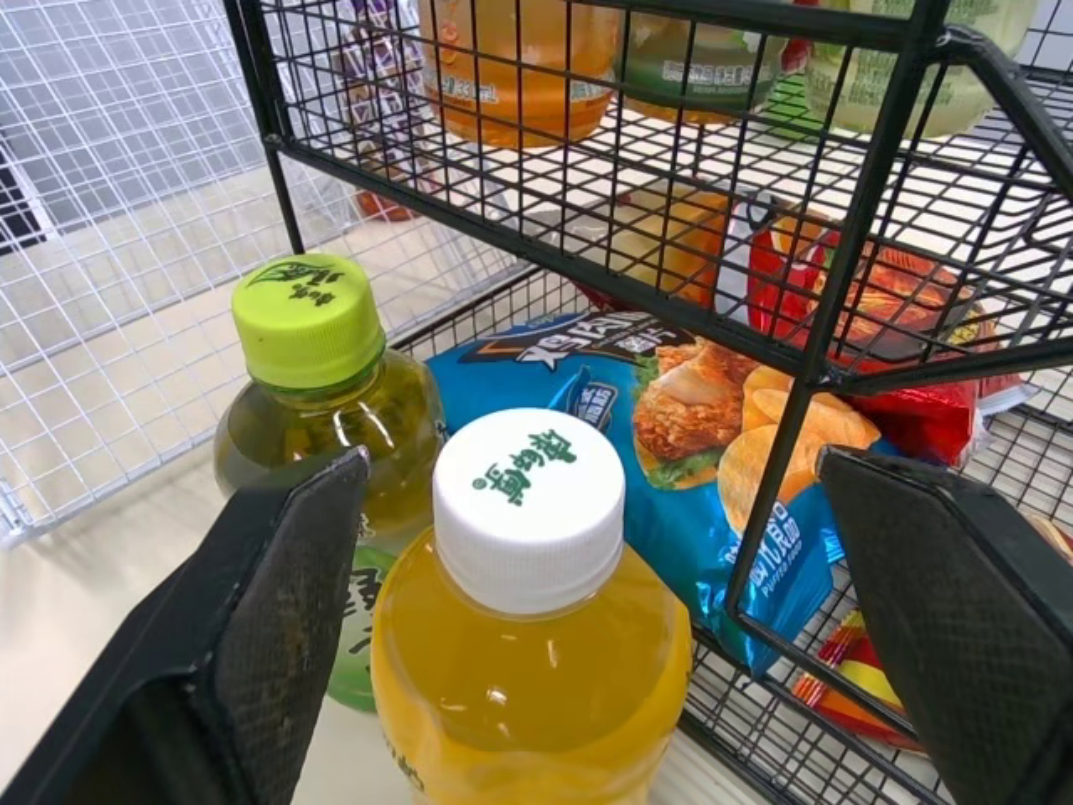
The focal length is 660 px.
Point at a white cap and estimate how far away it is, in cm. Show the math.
Location: (527, 482)
Opposite edges: (528, 410), (528, 614)
Size in the image = 614 - 410 = 204 px
Physical size ~ 3.3 cm
Depth = focal length * physical size / size in the image = 660 * 3.3 / 204 = 10.7 cm
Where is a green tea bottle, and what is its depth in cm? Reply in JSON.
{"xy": [329, 389], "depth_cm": 15.0}
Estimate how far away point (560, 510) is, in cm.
9.5
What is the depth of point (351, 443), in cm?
15.7
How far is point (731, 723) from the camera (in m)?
0.231
